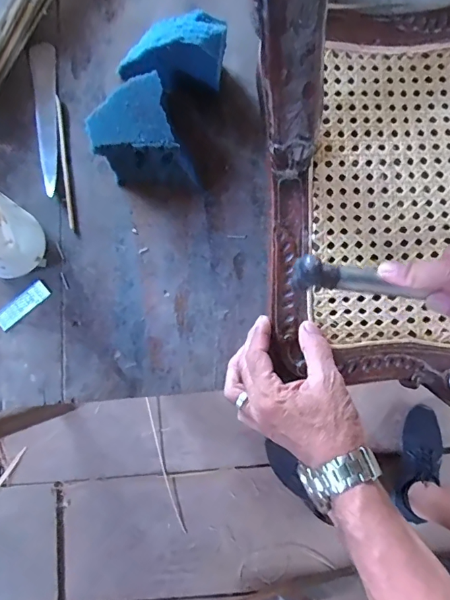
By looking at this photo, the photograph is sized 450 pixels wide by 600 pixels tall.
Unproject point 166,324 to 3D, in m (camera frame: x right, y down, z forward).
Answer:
(-0.061, 0.026, 0.430)

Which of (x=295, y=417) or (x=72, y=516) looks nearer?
(x=295, y=417)

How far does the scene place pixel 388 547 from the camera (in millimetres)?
292

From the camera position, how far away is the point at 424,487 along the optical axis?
0.918 metres

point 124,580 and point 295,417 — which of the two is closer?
point 295,417

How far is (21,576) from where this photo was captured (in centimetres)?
101.9

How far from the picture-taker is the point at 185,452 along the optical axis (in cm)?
105.9

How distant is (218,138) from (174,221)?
0.105 metres

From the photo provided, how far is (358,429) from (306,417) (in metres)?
0.042

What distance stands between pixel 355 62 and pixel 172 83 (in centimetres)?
18.9

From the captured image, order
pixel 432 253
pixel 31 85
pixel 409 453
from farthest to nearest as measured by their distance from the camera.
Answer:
pixel 409 453 → pixel 31 85 → pixel 432 253

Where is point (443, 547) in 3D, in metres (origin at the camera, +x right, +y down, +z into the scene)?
(0.480, 0.544, 0.905)

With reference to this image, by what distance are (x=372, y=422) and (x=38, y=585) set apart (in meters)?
0.922

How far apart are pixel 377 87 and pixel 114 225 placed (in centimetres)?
30.5

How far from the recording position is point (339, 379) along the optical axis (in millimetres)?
349

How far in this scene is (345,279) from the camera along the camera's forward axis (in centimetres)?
31.4

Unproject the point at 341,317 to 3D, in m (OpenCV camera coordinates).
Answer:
(0.114, 0.017, 0.401)

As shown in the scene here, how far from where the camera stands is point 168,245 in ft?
1.454

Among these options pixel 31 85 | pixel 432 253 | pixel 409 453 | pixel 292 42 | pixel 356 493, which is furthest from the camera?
pixel 409 453

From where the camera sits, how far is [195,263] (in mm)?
440

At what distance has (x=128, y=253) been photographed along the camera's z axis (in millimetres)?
441

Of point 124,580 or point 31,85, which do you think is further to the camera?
point 124,580

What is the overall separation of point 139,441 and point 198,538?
280mm
